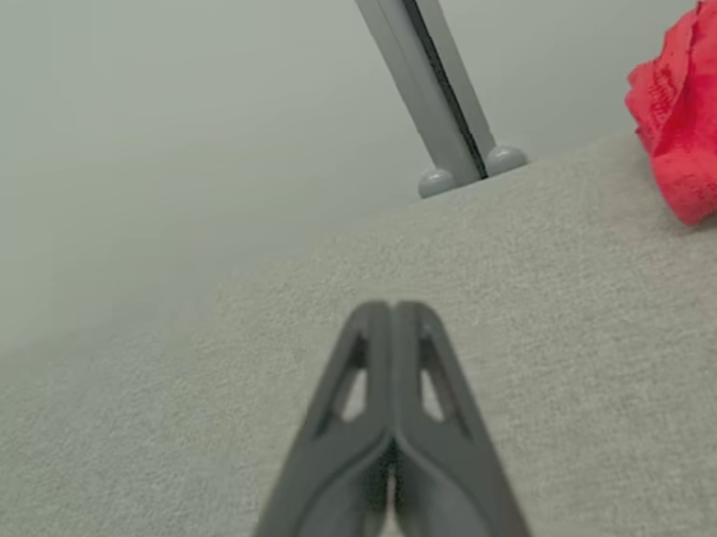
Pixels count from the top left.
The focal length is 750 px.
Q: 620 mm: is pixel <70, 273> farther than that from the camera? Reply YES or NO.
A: YES.
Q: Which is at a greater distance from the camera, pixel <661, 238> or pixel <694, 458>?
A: Pixel <661, 238>.
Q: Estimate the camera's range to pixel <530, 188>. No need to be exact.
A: 401 mm.
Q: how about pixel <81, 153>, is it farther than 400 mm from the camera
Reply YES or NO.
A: YES.
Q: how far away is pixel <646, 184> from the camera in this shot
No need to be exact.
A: 345 mm.
